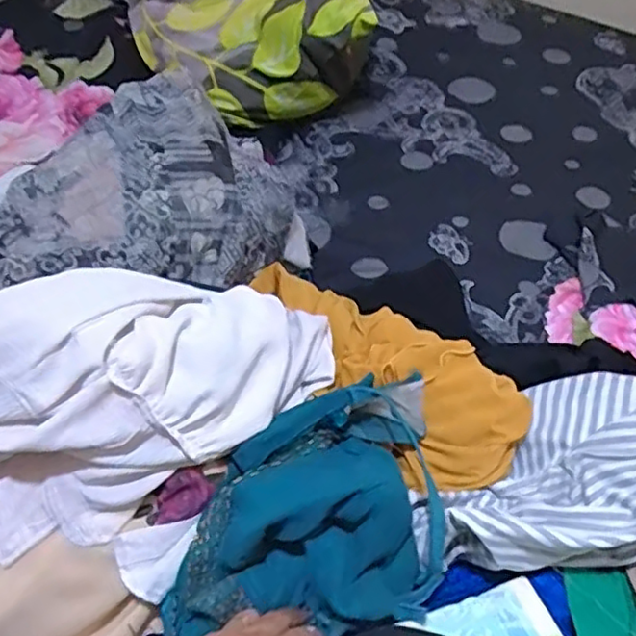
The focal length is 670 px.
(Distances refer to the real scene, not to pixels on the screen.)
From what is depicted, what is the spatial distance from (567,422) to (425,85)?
0.734 metres

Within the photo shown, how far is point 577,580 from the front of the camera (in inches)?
20.03

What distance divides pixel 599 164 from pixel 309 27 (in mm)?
466

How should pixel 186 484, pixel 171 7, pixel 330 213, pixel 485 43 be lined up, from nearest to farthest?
pixel 186 484, pixel 330 213, pixel 171 7, pixel 485 43

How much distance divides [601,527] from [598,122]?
2.522ft

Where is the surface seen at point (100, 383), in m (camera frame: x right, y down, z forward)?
(-0.160, 0.048, 0.494)

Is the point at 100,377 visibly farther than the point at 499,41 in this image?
No

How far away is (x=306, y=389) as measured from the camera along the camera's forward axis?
61.1cm

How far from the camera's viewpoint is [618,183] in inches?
38.31

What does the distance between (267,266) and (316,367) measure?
6.26 inches

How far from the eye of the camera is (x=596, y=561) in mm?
509

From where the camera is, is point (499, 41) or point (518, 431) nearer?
point (518, 431)

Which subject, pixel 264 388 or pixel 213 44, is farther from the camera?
pixel 213 44

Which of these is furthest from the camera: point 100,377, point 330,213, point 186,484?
point 330,213

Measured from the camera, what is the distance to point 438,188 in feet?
3.180

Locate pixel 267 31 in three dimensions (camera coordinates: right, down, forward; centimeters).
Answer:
(-7.0, -40.2, 94.9)

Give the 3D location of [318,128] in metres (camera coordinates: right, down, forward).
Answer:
(0.000, -0.290, 1.036)

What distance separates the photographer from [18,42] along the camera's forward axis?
1166 millimetres

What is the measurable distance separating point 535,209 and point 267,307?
0.501 m

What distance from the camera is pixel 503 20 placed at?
48.57 inches

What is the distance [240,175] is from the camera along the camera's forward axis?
2.313 ft

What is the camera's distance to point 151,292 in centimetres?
56.7

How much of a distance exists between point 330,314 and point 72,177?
28.4cm
